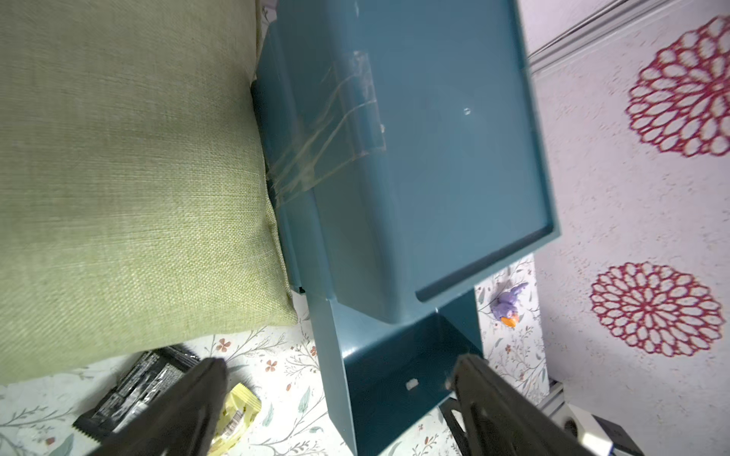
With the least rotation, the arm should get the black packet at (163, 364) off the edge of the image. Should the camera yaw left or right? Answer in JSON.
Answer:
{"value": "right"}
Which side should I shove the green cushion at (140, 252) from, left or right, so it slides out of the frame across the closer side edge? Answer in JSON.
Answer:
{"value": "right"}
